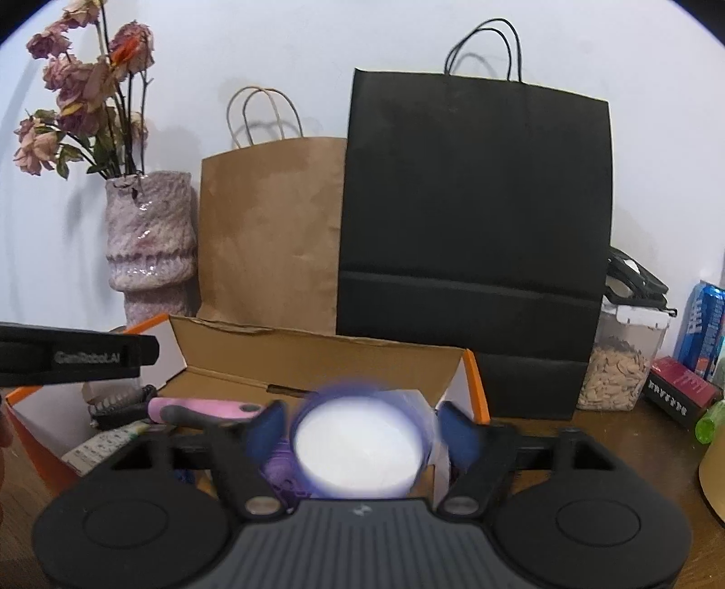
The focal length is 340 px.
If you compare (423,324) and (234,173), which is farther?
(234,173)

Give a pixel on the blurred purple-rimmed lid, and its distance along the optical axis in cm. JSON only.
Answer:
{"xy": [358, 446], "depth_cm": 12.8}

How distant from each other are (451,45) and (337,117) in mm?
182

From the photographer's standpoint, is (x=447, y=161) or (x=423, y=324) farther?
(x=423, y=324)

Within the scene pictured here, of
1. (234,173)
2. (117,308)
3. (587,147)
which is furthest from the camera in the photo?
(117,308)

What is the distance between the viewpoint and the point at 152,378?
308 mm

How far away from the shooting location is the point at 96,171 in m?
0.311

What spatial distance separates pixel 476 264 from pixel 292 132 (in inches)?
11.51

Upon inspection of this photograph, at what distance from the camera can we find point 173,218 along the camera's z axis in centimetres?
36.1

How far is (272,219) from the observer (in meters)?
0.351

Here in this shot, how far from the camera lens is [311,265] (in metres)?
0.352

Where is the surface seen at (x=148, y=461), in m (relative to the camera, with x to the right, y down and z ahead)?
(-0.058, 0.036, 0.072)

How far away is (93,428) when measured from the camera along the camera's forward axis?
0.220 metres

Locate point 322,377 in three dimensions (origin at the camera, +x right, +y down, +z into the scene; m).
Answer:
(-0.041, 0.049, 0.329)

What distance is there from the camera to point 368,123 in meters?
0.267

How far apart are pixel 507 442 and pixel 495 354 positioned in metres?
0.234

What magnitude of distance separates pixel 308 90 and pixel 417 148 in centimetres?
21.1

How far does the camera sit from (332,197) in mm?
340
